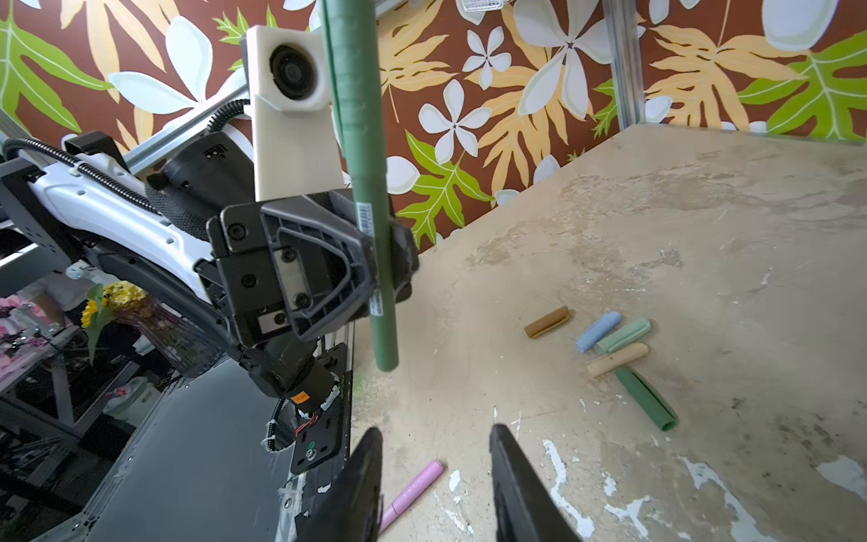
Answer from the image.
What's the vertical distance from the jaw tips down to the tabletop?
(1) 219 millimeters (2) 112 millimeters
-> (1)
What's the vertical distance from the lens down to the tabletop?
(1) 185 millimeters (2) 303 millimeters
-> (2)
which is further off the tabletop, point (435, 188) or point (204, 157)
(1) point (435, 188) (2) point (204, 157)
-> (2)
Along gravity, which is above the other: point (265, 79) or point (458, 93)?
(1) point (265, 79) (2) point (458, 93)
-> (1)
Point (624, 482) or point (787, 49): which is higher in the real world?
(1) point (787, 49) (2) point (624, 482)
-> (1)
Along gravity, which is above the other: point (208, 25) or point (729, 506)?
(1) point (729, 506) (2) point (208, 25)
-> (2)
